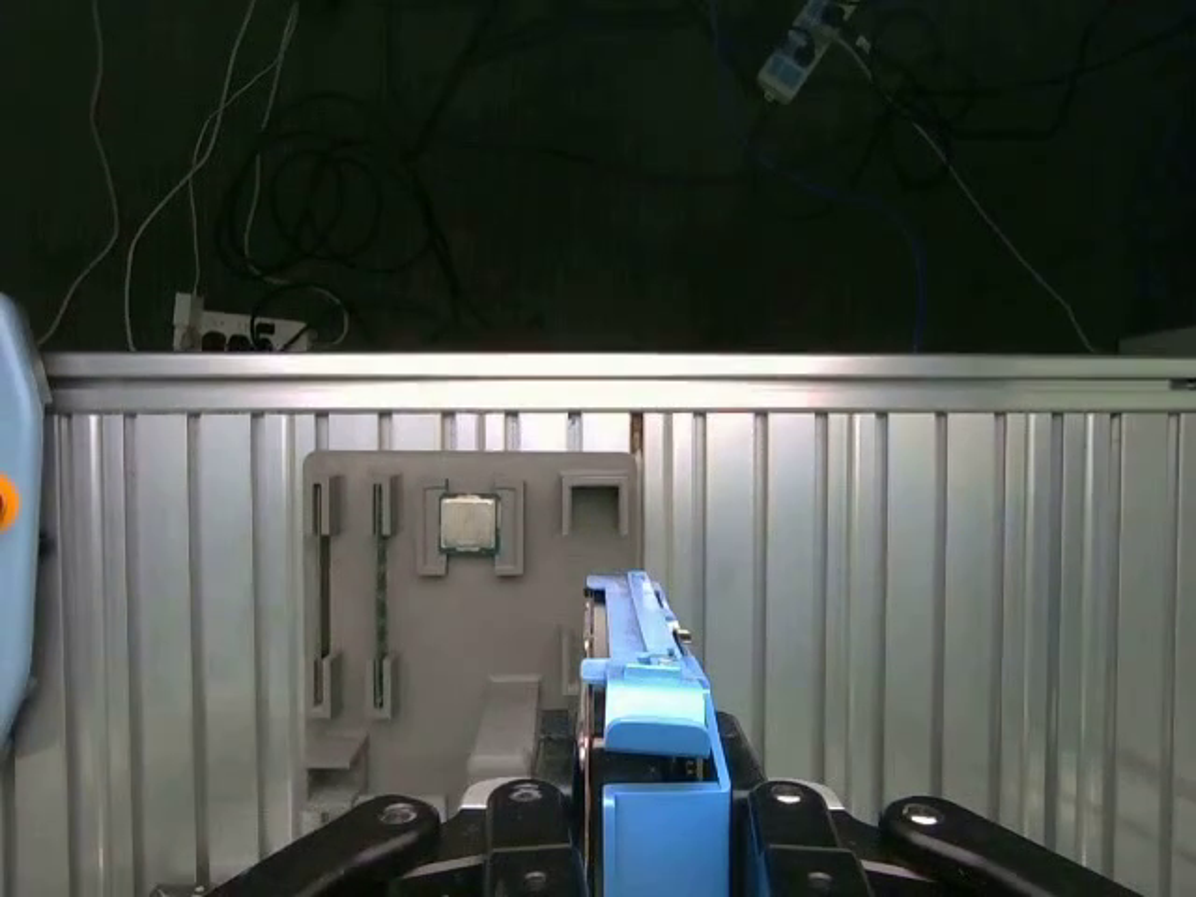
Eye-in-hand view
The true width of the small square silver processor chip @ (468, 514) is 4 centimetres.
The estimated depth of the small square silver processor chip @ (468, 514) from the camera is 45 centimetres.
